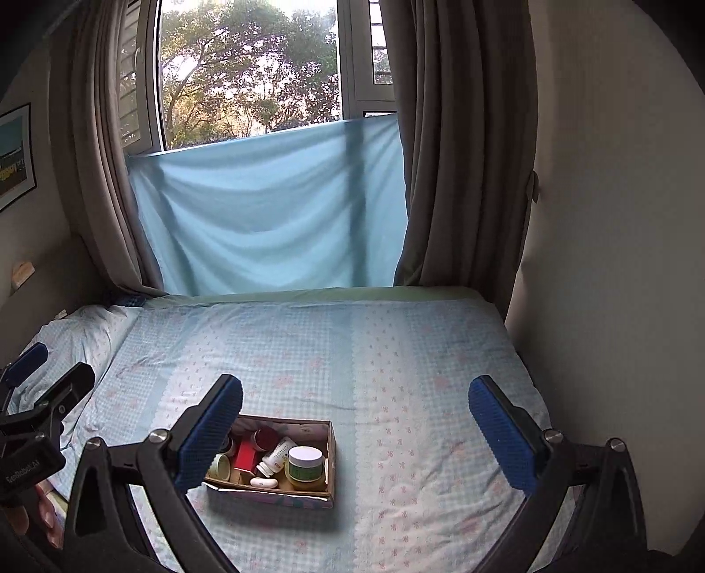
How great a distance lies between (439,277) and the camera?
1026 millimetres

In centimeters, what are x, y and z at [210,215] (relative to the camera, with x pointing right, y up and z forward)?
(-64.7, 39.2, 106.2)

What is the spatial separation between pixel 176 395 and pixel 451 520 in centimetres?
81.2

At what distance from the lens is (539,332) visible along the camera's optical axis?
80.4 centimetres

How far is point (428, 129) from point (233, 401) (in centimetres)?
84.2

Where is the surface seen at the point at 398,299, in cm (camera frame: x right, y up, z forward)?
(16.4, 0.9, 97.4)

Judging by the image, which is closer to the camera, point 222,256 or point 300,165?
point 300,165

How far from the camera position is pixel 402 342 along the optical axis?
81.1 centimetres

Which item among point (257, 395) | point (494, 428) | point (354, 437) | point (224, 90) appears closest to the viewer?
point (494, 428)

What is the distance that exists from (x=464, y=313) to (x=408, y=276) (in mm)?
282

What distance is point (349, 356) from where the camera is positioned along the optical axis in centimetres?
78.2

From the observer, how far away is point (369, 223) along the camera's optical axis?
43.69 inches

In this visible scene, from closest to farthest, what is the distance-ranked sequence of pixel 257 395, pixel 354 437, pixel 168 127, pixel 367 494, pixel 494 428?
pixel 494 428
pixel 367 494
pixel 354 437
pixel 257 395
pixel 168 127

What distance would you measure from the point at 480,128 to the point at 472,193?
0.235m

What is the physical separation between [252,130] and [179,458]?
1.173 metres

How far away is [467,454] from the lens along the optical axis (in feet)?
1.689

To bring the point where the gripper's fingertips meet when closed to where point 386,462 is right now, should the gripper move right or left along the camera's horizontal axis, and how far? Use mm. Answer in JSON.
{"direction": "right", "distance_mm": 75}

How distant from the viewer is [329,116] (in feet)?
2.881

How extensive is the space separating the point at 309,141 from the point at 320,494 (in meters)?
1.098

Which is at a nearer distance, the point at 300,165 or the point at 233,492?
the point at 233,492

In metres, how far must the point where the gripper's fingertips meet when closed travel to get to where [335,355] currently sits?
0.672

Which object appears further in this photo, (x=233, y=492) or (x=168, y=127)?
(x=168, y=127)

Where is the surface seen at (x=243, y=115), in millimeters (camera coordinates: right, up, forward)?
(-449, 763, 849)

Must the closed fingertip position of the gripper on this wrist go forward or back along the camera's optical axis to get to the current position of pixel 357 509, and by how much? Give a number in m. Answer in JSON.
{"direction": "forward", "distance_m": 0.312}

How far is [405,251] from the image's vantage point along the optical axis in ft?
3.264

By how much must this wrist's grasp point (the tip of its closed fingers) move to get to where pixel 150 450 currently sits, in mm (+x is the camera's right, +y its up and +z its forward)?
(-65, -11, -72)

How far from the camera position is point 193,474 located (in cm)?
6.5
